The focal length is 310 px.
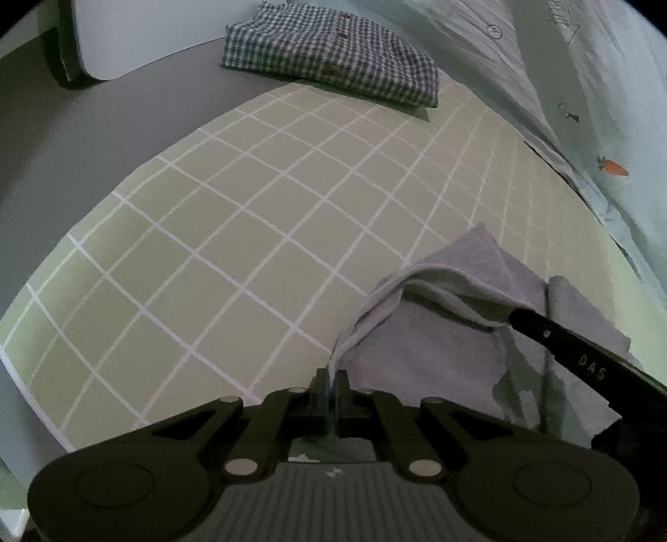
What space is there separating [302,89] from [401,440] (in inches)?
14.38

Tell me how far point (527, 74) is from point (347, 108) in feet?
1.30

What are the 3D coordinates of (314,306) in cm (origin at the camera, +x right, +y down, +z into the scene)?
(-1.2, 0.6, 19.9)

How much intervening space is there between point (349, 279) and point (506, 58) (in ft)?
1.78

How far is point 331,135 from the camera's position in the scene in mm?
276

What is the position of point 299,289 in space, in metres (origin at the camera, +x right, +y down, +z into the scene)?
(-0.021, -0.005, 0.200)

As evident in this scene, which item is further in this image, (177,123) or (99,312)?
(177,123)

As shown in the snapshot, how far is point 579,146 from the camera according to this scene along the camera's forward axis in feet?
1.32

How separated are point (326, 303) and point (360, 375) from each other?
5.2 cm

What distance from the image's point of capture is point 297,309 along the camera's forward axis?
0.637 ft

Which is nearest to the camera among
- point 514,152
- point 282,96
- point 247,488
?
point 247,488

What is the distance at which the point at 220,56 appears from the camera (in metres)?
0.30

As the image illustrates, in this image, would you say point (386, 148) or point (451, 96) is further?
point (451, 96)

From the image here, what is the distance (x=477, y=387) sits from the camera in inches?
8.09

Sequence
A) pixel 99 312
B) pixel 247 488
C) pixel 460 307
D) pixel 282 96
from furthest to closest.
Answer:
pixel 282 96 > pixel 460 307 > pixel 99 312 > pixel 247 488

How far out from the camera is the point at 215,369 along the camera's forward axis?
0.16m

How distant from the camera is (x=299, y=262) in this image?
20.8 centimetres

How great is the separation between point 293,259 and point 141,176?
0.474 feet

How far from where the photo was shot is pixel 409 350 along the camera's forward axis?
7.85 inches

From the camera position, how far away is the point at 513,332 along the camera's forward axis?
0.24m

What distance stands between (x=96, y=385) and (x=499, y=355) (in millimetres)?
288

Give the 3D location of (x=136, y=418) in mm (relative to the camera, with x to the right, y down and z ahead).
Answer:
(-110, 68, 140)
